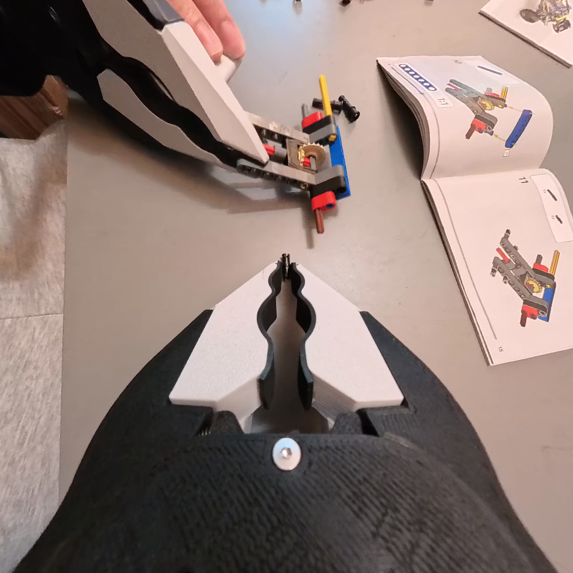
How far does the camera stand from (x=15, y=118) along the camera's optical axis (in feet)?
2.04

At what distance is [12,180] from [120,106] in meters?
0.17

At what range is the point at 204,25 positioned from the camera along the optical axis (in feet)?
0.38

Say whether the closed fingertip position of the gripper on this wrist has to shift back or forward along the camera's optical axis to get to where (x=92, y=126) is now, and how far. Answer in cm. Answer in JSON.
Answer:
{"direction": "forward", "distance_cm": 2.0}

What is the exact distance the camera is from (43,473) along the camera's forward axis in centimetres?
16.8

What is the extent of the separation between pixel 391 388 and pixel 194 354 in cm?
5.9

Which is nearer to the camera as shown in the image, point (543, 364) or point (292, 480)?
point (292, 480)

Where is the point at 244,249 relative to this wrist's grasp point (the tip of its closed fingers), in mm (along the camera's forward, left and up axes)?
(5, 28, 10)

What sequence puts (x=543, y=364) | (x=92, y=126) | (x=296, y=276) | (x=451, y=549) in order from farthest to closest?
(x=92, y=126) > (x=543, y=364) > (x=296, y=276) > (x=451, y=549)

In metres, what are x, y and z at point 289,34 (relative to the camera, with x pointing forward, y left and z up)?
(0.215, -0.003, 0.226)

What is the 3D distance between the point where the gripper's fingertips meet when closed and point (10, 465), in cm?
23.5

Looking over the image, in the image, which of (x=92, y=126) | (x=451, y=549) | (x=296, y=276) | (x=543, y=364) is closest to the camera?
(x=451, y=549)

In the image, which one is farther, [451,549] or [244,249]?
[244,249]

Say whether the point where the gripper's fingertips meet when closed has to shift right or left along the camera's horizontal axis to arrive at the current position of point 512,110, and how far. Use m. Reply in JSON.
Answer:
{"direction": "right", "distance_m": 0.167}

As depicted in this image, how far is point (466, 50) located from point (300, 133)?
21.6 centimetres

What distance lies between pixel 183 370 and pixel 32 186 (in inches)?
10.58

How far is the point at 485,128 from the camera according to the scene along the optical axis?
0.573ft

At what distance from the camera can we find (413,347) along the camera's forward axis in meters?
0.15

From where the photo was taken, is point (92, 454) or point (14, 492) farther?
point (14, 492)

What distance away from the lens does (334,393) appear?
66 millimetres

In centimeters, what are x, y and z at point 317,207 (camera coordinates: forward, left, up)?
(15.0, -1.9, 4.9)

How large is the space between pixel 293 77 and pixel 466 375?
10.17 inches

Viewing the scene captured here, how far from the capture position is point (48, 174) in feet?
0.71

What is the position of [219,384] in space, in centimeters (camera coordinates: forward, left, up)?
(6.7, 1.9, -2.7)

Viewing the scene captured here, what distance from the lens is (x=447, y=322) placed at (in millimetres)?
155

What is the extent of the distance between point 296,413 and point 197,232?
127 millimetres

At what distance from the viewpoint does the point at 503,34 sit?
0.24m
